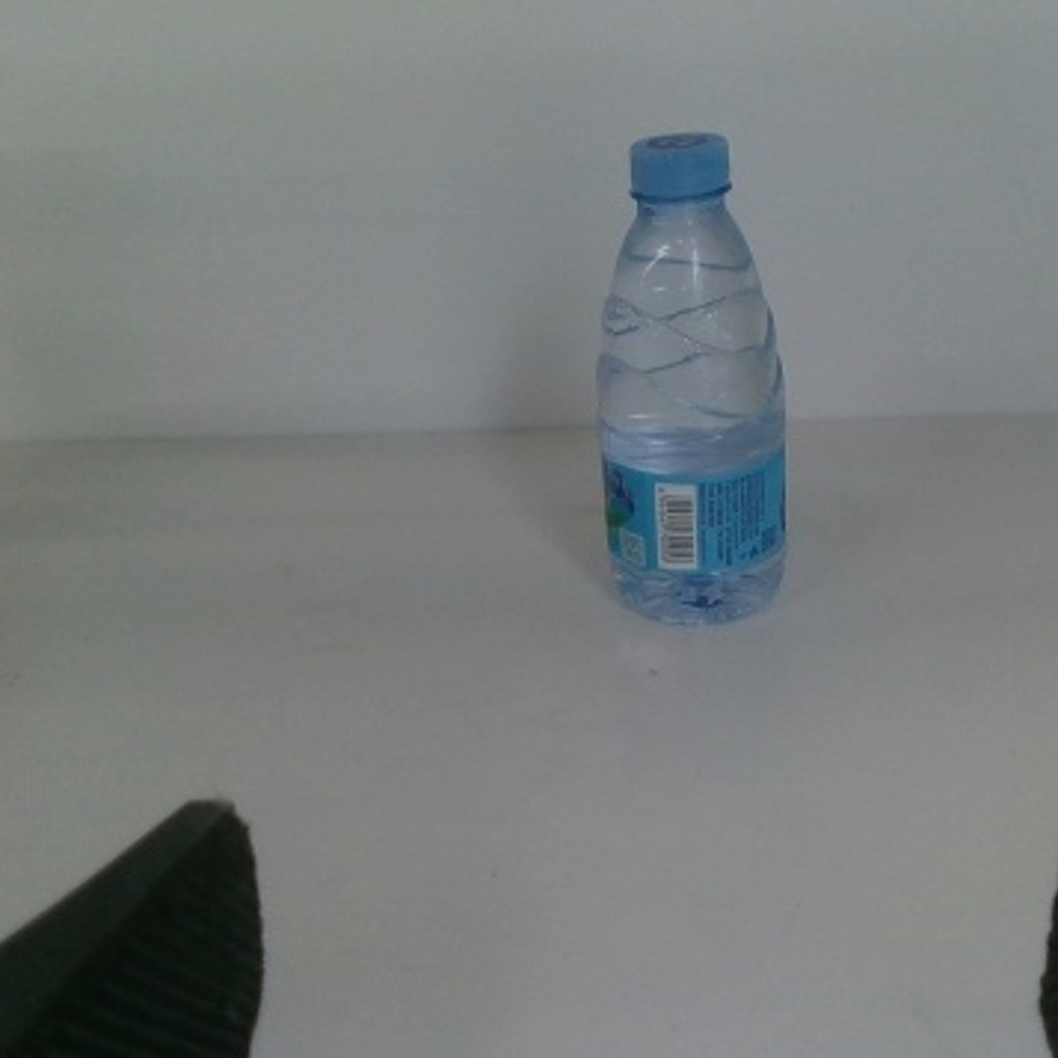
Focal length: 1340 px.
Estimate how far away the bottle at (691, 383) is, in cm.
46.6
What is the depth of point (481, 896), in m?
0.369
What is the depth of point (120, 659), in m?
0.491
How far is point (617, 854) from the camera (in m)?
0.382
